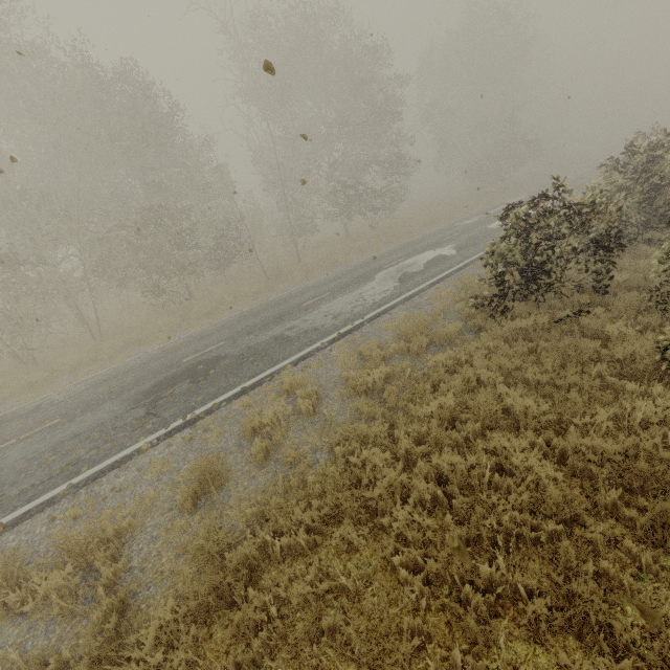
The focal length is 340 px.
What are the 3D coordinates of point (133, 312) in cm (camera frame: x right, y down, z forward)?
(-1290, -144, 2144)

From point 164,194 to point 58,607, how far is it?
21.1 metres

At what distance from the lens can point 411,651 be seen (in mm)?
3027

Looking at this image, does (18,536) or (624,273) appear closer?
(18,536)

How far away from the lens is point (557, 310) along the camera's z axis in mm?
8648

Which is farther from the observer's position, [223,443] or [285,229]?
[285,229]

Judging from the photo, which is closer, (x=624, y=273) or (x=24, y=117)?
(x=624, y=273)

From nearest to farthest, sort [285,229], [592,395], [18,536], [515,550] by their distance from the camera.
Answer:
[515,550]
[592,395]
[18,536]
[285,229]

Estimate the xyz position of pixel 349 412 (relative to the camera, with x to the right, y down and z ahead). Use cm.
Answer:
(29, 158, 679)

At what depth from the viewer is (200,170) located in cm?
2061

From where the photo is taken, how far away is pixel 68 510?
5875 mm

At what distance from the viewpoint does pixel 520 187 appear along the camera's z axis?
34125 mm

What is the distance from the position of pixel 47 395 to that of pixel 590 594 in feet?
50.2

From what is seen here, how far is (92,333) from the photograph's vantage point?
18234 mm

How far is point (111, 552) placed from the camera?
4848mm

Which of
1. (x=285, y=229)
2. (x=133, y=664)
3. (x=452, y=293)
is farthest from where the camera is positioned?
(x=285, y=229)

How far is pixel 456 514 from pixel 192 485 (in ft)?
13.3

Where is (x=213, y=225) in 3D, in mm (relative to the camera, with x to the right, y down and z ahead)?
(-7941, -7123, 21812)

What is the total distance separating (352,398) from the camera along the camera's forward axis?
23.7ft

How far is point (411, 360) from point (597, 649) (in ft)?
18.6
